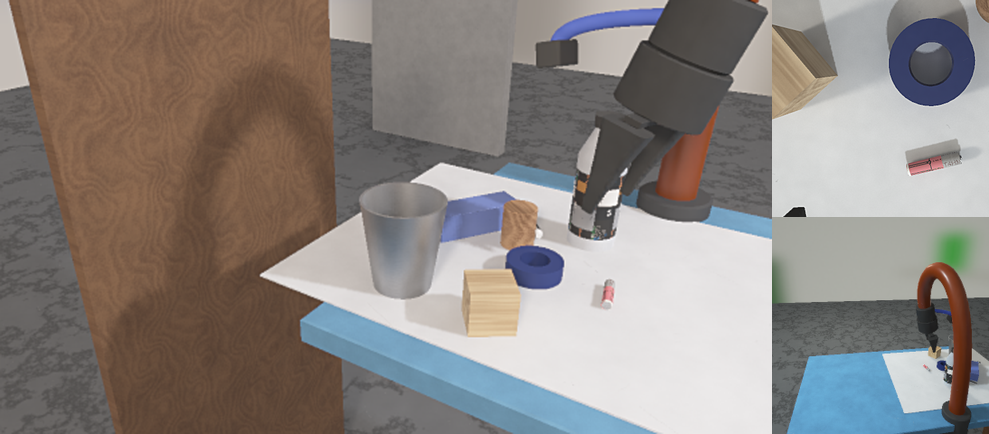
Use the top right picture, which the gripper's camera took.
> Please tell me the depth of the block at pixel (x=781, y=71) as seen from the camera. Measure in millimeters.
188
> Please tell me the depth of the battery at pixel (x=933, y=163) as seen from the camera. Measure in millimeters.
215
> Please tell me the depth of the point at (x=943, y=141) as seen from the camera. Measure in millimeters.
221
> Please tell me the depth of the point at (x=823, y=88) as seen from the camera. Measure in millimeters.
232
